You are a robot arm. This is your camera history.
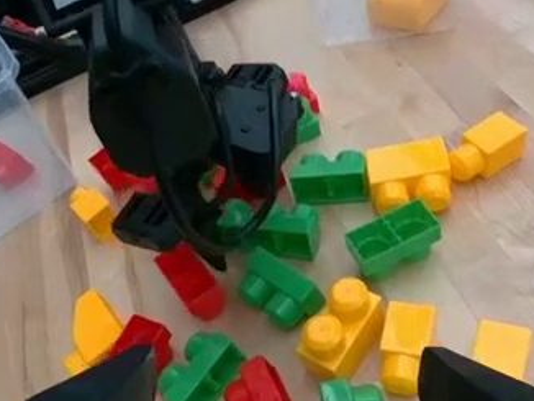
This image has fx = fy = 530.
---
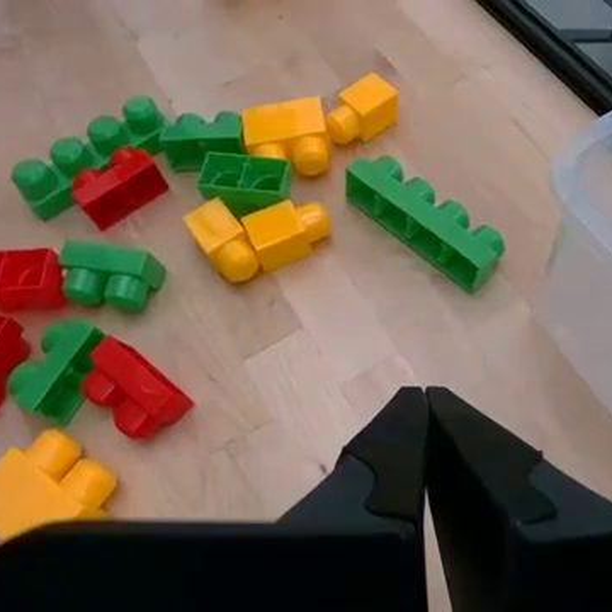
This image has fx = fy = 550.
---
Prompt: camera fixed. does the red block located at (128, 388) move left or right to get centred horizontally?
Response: right

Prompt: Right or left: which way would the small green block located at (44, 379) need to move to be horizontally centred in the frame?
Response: right

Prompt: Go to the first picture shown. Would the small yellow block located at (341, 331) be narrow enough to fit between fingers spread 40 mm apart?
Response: no

